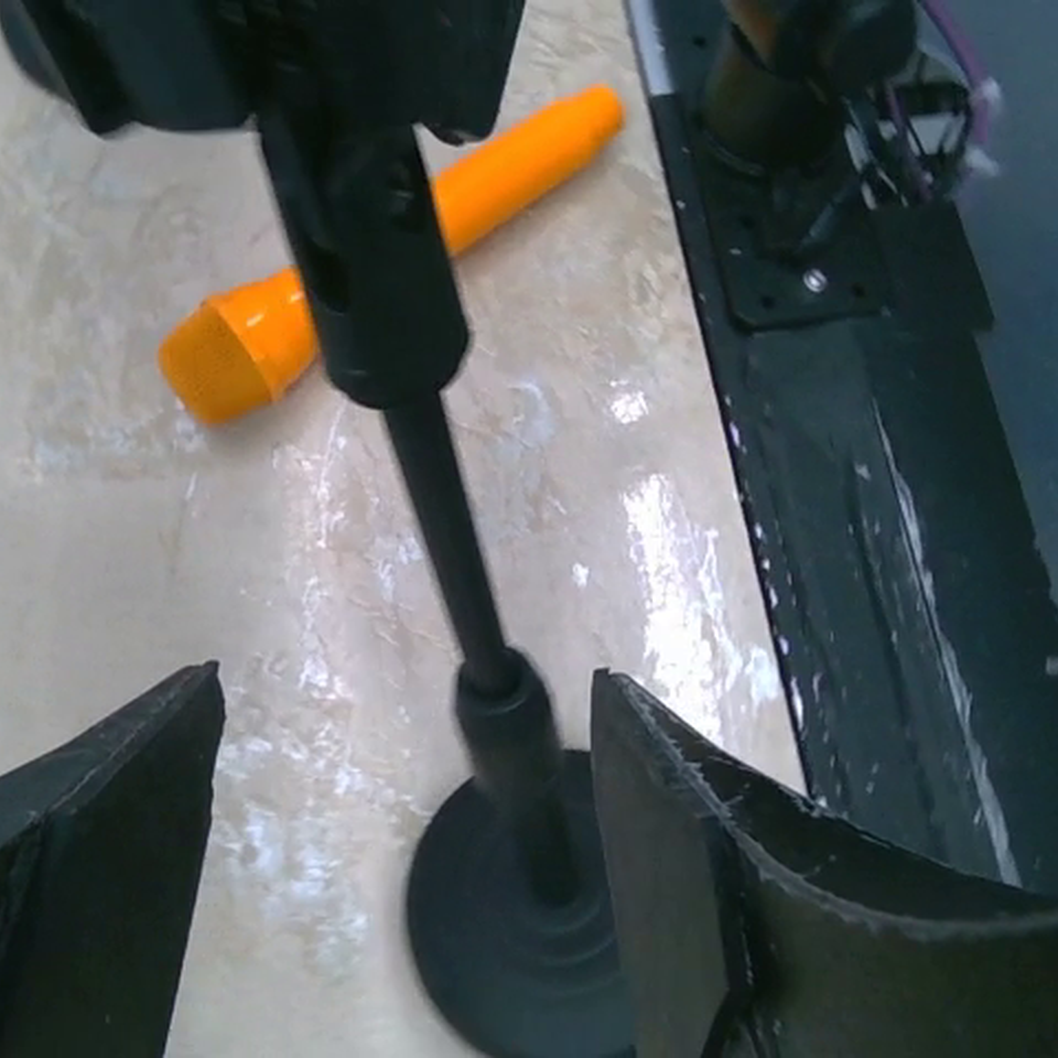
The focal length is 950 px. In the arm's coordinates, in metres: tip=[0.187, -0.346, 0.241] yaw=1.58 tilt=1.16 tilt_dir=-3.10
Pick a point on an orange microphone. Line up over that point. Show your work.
Orange microphone: at (243, 347)
Going straight down, the gripper lands at: (466, 780)
Offset right in the picture ≈ -0.084 m
Offset up in the picture ≈ 0.160 m
Picture right, in the arm's axes = (cos(yaw), sin(yaw)) = (cos(1.58), sin(1.58)) = (-0.009, 1.000)
Picture up, in the arm's axes = (-sin(yaw), cos(yaw)) = (-1.000, -0.009)
Move = offset right · picture right + offset up · picture up = -0.084 · (-0.009, 1.000) + 0.160 · (-1.000, -0.009) = (-0.159, -0.085) m
New position = tip + move = (0.187, -0.346) + (-0.159, -0.085) = (0.028, -0.431) m
Distance to move = √((-0.159)² + (-0.085)²) = 0.180 m
Lined up to begin with (within 0.02 m)? 0.180 ≥ 0.02, so no
